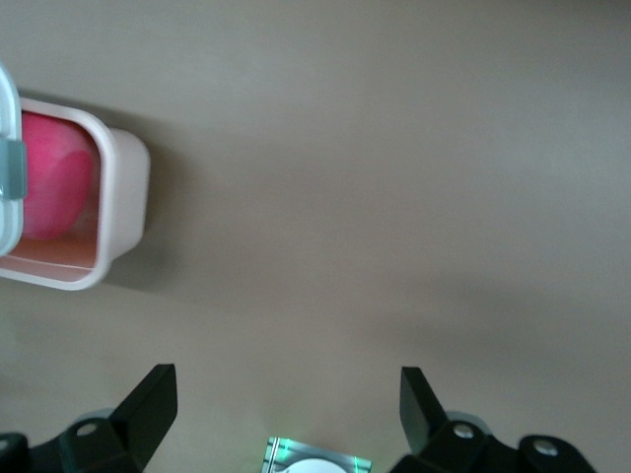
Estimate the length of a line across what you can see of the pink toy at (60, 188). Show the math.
True size ≈ 16.4 cm
Edge pixels: (60, 119), (60, 236)
Apparent size = 236 − 119 = 117 px
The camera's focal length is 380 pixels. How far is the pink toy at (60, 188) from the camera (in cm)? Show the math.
Distance = focal length × true size ÷ apparent size = 380 × 16.4 ÷ 117 = 53.3 cm
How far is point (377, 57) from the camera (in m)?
0.55
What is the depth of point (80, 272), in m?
0.50
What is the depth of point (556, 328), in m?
0.61
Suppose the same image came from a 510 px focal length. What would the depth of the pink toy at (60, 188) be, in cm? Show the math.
Distance = focal length × true size ÷ apparent size = 510 × 16.4 ÷ 117 = 71.5 cm
